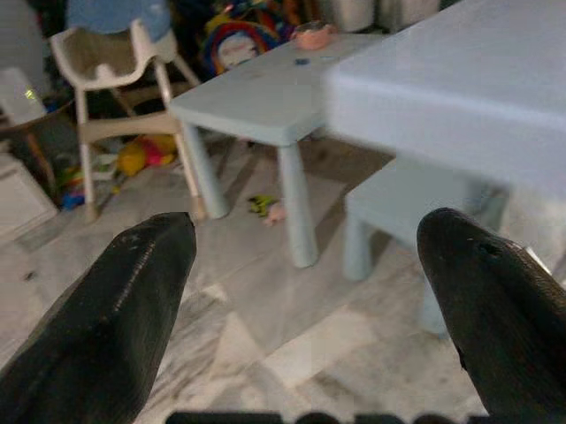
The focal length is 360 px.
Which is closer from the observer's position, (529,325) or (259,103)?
(529,325)

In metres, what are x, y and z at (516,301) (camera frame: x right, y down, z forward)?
(0.041, 0.016, 0.064)

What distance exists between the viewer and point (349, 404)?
2.609 feet

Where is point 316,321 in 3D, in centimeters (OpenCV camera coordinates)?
(8.1, 28.9, 95.0)

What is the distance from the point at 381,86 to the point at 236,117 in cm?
75.5

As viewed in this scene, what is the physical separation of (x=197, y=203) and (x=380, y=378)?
866mm

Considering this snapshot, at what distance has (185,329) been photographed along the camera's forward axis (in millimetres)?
997

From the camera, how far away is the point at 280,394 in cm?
83.4

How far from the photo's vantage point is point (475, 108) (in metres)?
0.184

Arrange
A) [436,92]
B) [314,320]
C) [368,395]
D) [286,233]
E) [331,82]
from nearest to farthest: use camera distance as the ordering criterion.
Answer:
[436,92], [331,82], [368,395], [314,320], [286,233]

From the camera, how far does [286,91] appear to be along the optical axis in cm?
100.7

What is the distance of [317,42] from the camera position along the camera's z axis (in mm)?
1253

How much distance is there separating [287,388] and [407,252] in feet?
1.662

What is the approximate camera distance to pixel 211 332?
97.4 centimetres

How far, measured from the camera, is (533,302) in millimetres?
61

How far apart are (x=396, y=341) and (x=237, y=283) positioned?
477 millimetres

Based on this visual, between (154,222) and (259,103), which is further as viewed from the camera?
(259,103)

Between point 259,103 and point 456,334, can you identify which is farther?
point 259,103

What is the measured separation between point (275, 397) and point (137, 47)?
1164 mm

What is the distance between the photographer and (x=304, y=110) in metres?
0.894

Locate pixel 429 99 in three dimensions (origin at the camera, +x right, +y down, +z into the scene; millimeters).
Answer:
(79, -62, 198)

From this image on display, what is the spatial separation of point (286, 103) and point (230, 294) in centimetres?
56.5

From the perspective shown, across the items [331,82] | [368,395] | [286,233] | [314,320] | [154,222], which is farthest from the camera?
[286,233]
